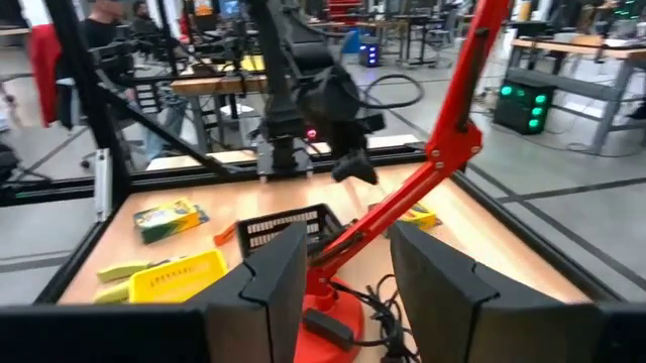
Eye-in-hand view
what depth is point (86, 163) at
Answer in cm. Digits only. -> 250.5
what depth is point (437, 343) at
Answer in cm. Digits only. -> 7.4
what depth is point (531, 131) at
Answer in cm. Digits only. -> 335.7
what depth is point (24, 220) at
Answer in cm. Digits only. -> 210.4
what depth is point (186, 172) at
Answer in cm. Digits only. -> 76.0
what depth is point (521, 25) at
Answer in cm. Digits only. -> 367.4
